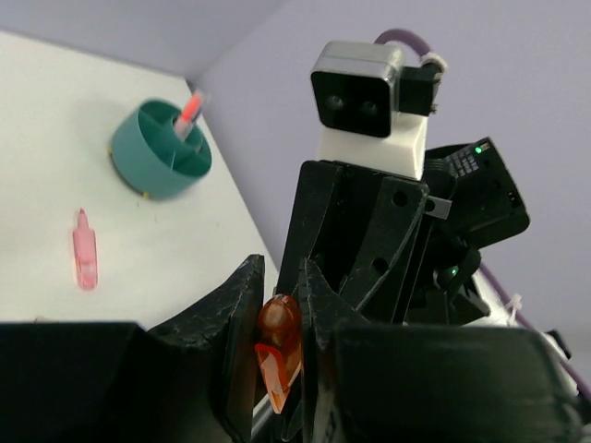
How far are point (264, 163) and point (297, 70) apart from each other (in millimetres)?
220

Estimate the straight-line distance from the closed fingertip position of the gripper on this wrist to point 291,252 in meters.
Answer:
0.029

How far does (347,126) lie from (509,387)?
0.182 m

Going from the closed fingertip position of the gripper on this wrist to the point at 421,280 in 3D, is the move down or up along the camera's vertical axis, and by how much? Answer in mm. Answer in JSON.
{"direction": "down", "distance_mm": 25}

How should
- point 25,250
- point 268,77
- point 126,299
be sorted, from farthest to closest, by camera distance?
point 268,77, point 126,299, point 25,250

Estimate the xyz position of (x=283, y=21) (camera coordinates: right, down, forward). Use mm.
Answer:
(-25, -443, 784)

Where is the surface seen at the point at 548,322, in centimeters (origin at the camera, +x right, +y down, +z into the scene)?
(46.7, 18.0, 66.1)

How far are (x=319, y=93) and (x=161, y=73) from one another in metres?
0.730

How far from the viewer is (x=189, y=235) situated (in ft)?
2.161

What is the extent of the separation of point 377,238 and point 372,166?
49mm

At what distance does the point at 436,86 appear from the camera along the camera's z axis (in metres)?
0.172

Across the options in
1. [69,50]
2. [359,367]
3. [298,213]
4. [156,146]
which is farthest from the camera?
[69,50]

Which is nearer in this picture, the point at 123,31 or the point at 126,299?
the point at 126,299

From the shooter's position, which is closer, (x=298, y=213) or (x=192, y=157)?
(x=298, y=213)

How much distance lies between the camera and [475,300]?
0.954 feet

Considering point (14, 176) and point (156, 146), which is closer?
point (14, 176)

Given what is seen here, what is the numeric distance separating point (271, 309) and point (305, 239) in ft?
0.220

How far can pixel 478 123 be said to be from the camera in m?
0.660

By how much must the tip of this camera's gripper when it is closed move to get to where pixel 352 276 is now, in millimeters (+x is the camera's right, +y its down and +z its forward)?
(32, 7, 14)

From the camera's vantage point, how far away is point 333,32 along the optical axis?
29.26 inches

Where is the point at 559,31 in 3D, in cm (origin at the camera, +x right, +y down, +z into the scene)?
(43.1, -31.6, 58.7)

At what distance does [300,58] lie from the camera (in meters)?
0.783

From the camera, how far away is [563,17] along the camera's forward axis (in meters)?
0.582

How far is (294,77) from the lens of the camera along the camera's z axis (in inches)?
31.33

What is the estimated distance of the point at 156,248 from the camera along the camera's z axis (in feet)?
1.923

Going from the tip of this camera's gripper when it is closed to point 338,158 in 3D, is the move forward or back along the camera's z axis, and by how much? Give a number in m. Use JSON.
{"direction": "forward", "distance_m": 0.056}

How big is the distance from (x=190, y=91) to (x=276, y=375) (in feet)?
2.880
